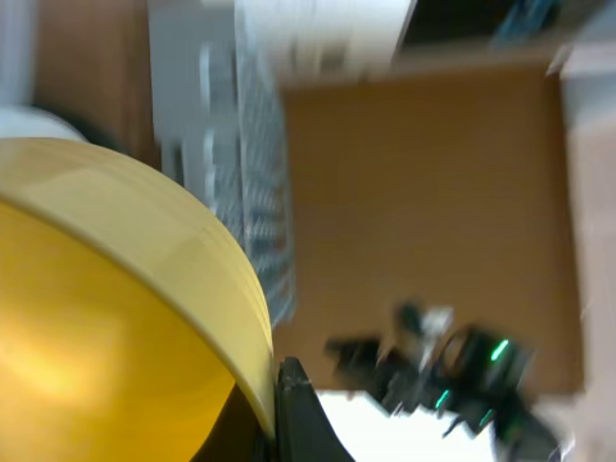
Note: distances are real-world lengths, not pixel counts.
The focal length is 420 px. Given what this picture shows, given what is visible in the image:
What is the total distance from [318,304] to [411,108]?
530 millimetres

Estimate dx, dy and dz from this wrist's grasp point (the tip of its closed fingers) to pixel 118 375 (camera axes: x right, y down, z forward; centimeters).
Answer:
(-5.8, 1.6, 4.5)

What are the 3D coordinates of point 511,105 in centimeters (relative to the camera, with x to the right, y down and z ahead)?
(47.7, -29.5, 101.6)

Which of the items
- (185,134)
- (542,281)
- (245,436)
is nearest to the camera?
(245,436)

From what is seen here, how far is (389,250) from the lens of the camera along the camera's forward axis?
103.6 centimetres

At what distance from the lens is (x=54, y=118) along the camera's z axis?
273mm

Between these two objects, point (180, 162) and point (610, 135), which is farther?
point (610, 135)

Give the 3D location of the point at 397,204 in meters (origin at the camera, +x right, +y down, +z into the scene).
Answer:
(0.214, -0.064, 1.033)

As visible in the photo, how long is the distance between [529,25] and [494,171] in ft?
1.026

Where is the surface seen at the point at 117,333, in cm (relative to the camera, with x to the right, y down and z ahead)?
(-6.6, 3.6, 14.0)

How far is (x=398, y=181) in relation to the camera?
40.66 inches

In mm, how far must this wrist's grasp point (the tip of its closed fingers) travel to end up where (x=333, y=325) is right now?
976

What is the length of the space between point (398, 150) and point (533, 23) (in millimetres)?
368

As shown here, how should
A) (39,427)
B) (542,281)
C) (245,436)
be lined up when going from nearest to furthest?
(245,436) → (39,427) → (542,281)

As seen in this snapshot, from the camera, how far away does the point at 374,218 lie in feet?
3.403

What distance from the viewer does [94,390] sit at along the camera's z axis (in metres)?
0.137

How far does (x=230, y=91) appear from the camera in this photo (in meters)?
0.467

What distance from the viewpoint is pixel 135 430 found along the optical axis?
0.136 metres

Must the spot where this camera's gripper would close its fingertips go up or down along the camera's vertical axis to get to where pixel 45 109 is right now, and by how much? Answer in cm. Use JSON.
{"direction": "up", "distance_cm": 11.8}

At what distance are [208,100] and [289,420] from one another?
1.485ft

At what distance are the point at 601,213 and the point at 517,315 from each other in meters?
0.338

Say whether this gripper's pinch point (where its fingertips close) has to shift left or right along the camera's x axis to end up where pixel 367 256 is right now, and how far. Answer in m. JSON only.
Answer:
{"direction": "right", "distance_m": 0.153}

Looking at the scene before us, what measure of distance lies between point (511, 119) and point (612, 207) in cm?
34.3

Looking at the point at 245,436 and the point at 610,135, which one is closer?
the point at 245,436

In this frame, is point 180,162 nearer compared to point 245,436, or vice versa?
point 245,436

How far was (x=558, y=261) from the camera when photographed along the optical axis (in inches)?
39.99

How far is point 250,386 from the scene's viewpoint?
6.7 centimetres
